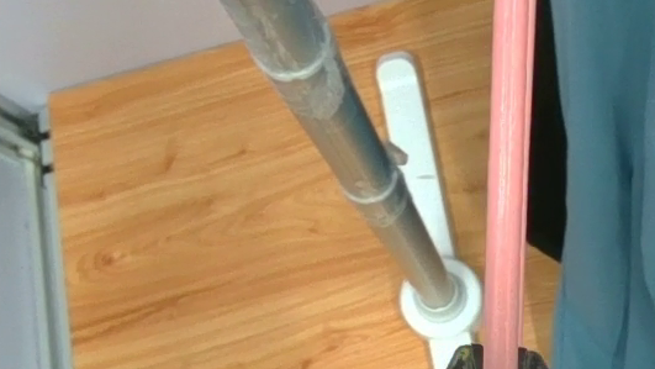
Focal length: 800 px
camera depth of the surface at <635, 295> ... 432mm.
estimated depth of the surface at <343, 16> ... 661mm.
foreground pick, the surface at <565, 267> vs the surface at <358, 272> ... The surface at <565, 267>.
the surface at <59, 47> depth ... 670mm.
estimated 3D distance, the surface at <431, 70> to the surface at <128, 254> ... 271mm.
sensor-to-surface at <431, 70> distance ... 623mm.
